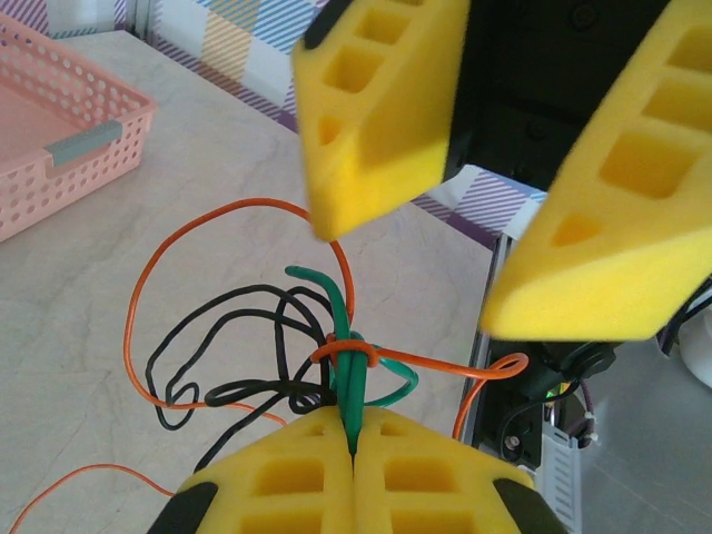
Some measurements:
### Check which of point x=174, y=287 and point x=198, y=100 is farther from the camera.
Point x=198, y=100

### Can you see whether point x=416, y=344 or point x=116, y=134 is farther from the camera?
Point x=416, y=344

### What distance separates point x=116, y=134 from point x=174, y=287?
Approx. 15.3 cm

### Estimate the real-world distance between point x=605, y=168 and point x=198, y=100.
Approx. 68.9 cm

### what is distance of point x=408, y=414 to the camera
Approx. 41.1 cm

